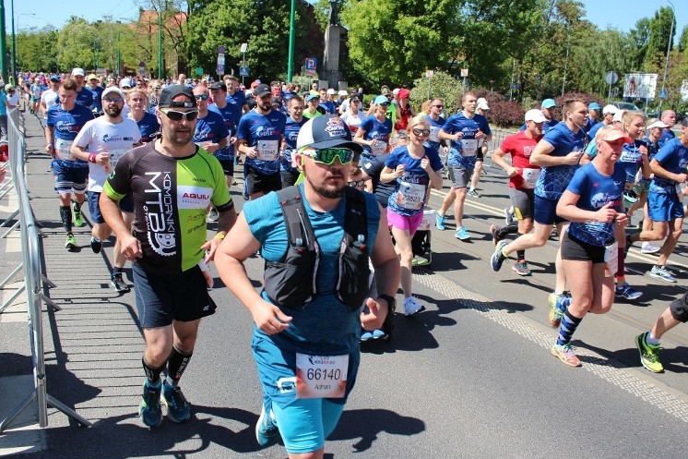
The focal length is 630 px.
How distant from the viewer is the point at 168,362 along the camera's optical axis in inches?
165

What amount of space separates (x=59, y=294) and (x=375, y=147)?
18.2ft

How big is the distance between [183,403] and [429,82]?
30.8 m

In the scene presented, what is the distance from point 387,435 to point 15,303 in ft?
13.6

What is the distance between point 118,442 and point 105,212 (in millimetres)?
1428

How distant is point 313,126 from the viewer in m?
2.84

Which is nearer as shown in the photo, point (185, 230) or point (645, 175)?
point (185, 230)

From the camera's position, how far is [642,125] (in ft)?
20.6

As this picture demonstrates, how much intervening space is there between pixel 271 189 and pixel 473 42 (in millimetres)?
41814

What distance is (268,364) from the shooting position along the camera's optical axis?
117 inches

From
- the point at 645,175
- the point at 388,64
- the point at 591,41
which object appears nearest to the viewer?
the point at 645,175

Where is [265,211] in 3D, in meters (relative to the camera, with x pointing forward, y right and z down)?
(2.89, -0.36, -0.08)

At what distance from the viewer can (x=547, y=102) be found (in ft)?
30.6

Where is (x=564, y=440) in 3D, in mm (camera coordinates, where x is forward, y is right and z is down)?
(4185, 1466, 1396)

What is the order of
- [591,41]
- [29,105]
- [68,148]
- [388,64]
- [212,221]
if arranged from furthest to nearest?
[591,41] → [388,64] → [29,105] → [212,221] → [68,148]

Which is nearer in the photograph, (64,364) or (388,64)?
(64,364)

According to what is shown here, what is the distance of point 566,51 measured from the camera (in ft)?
201

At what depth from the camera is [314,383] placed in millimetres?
2877

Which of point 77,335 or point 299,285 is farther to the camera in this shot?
point 77,335

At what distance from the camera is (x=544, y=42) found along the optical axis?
2276 inches

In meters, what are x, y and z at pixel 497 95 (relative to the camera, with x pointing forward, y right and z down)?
(39.14, 9.53, -8.30)

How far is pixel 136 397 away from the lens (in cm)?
458

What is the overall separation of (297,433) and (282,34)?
62557 millimetres
